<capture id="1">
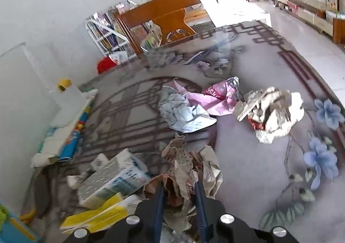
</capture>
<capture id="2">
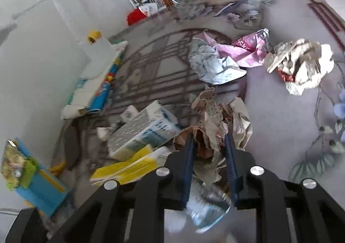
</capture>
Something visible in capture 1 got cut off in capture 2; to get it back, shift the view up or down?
Up
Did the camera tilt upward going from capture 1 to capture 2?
No
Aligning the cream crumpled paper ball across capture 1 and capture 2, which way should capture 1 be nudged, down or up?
Up
